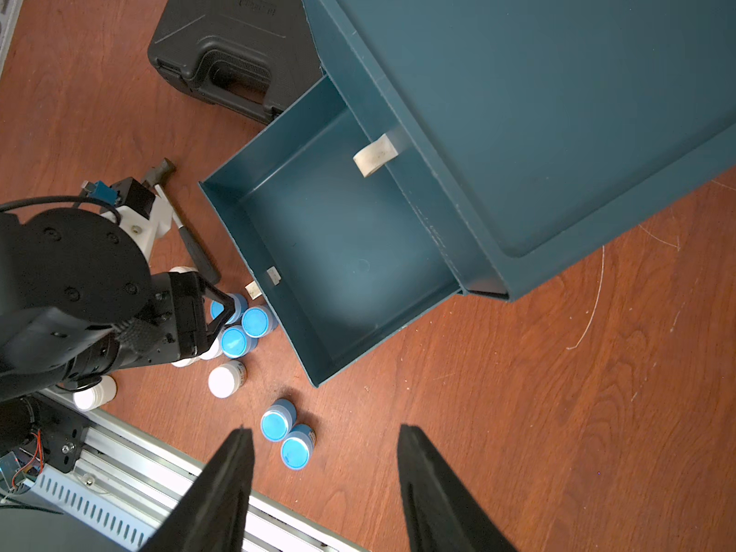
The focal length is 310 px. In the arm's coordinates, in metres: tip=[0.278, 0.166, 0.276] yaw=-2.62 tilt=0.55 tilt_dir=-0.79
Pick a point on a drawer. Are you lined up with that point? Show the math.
Drawer: pixel (332, 248)
Going straight down, the gripper lands at: (365, 341)
Gap right in the image ≈ -0.037 m
Gap up in the image ≈ 0.090 m
Image right, in the arm's axes = (cos(yaw), sin(yaw)) = (cos(-2.62), sin(-2.62)) = (-0.867, -0.498)
Image up, in the arm's axes = (-sin(yaw), cos(yaw)) = (0.498, -0.867)
Move = gap right × image right + gap up × image up = -0.037 × (-0.867, -0.498) + 0.090 × (0.498, -0.867) = (0.077, -0.060) m
Target = tip + move = (0.278, 0.166) + (0.077, -0.060) = (0.355, 0.106) m
Distance to move = √(0.077² + (-0.060)²) = 0.098 m
Lined up (within 0.02 m)? 0.098 ≥ 0.02, so no
